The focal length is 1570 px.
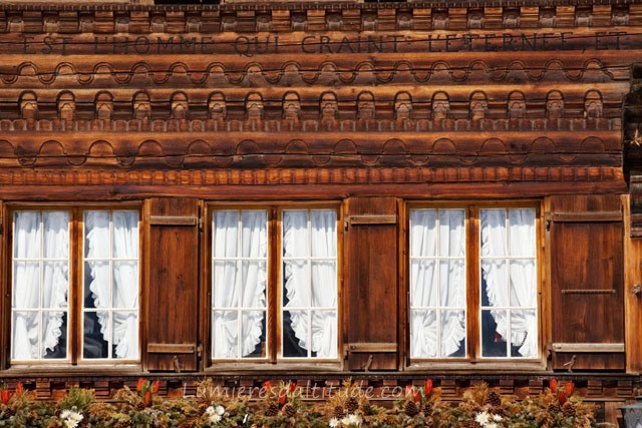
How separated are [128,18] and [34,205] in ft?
7.11

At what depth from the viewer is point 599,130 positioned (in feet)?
52.6

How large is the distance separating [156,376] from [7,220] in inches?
88.5

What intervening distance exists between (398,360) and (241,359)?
1624 millimetres

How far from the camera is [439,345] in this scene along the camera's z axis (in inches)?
636

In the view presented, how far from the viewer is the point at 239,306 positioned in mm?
16219

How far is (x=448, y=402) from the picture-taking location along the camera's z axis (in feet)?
51.8

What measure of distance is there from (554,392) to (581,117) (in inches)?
111

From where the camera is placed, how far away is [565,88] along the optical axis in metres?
16.1

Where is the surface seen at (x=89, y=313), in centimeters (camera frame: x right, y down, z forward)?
(-239, 103, 1628)

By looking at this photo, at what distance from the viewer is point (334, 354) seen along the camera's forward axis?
53.0 feet

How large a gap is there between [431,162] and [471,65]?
108cm

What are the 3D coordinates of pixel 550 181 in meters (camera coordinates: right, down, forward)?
(2.33, -0.33, 15.99)

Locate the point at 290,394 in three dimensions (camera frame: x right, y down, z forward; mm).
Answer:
(-303, 1788, 15586)

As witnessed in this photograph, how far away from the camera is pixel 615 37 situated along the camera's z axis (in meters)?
16.1

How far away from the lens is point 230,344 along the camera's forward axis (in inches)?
638

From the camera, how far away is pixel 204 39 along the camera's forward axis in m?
16.2

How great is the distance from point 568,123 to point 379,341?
294cm
